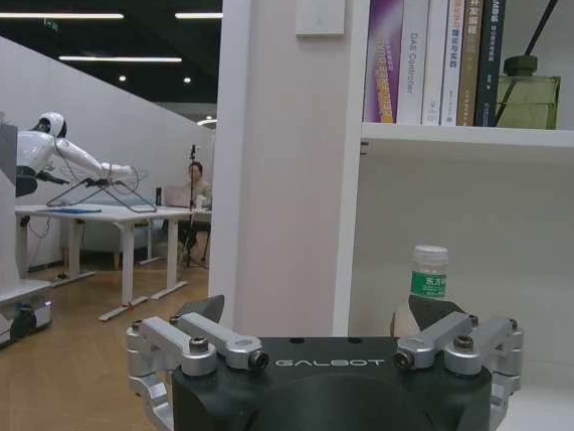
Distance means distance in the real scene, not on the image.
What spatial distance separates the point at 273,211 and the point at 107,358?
1.979m

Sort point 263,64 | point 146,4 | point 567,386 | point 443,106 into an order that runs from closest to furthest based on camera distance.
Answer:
1. point 443,106
2. point 567,386
3. point 263,64
4. point 146,4

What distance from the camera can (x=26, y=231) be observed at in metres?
3.252

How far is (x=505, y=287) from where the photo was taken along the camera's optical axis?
2.161 feet

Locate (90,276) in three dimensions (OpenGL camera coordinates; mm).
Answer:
(-1962, -609, -3997)

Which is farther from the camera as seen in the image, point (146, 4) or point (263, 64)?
point (146, 4)

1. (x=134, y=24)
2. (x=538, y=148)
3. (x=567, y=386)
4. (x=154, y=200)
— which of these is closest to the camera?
(x=538, y=148)

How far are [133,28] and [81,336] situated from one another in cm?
561.6

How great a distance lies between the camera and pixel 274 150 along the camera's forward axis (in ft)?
2.382

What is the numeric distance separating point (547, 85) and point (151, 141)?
5884mm

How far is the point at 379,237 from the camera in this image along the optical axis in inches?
27.15

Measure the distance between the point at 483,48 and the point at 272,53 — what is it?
0.371 m

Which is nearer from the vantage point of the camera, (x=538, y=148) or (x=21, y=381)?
(x=538, y=148)

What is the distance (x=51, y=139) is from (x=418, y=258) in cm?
281.0

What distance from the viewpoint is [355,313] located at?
27.70 inches

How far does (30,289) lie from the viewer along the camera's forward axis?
2.461 m

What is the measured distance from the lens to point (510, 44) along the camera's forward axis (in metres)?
0.636

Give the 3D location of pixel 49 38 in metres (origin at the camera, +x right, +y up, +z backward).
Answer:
(-3.814, 2.840, -6.380)

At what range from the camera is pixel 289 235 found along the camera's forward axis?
730mm

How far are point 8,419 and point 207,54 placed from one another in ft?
19.653

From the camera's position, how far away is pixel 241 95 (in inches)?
28.28

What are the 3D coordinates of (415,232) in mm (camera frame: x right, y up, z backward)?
(222, -29, -678)

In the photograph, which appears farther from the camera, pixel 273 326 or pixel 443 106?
pixel 273 326
